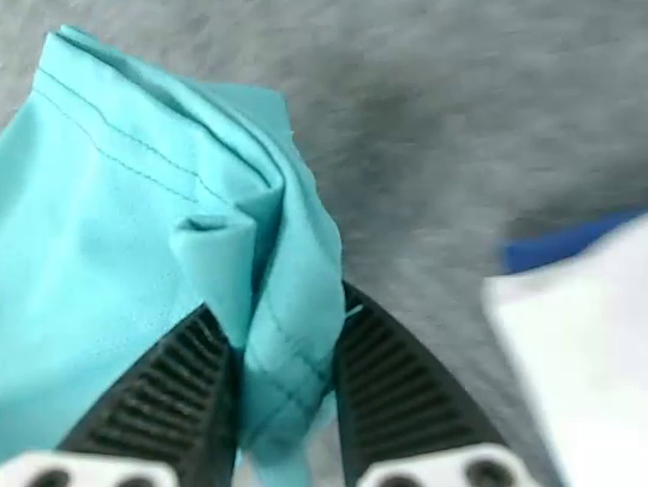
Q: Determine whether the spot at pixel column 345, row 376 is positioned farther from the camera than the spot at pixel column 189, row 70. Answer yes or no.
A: no
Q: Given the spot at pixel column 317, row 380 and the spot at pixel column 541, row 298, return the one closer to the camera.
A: the spot at pixel column 317, row 380
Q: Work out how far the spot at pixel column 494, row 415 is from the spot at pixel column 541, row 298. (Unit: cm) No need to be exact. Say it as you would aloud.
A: five centimetres
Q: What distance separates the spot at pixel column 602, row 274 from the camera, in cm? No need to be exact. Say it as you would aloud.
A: nineteen centimetres
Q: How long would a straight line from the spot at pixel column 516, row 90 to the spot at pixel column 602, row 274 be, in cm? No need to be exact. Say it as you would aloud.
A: seven centimetres
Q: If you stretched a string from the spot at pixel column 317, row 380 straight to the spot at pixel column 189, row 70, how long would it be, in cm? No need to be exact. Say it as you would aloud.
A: seventeen centimetres
